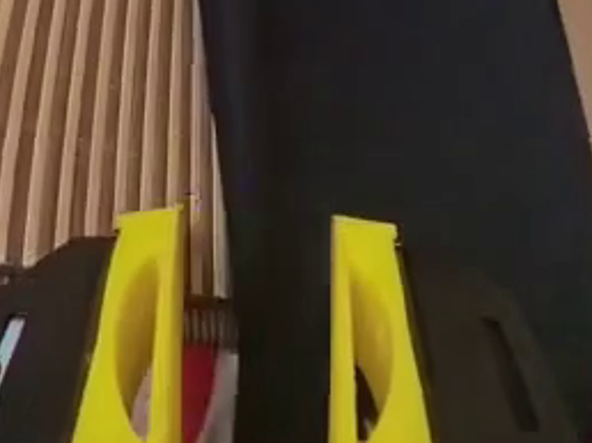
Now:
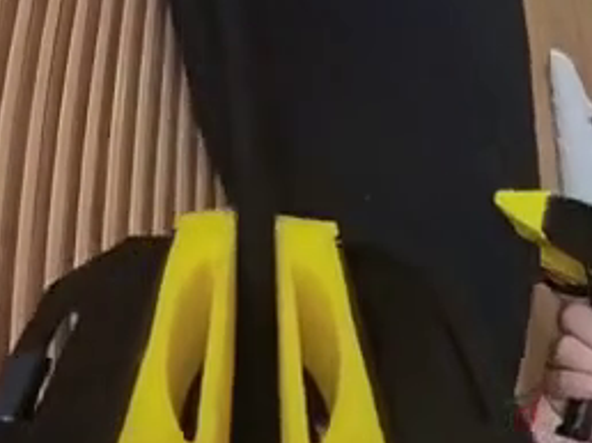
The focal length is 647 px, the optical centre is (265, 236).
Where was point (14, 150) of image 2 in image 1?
[175, 100]
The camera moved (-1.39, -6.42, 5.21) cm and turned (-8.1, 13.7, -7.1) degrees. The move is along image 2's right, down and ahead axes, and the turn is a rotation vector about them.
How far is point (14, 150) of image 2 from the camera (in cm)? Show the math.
In image 1: (175, 100)
Lens distortion: too large to triangulate
Estimated depth ≈ 15.1 cm
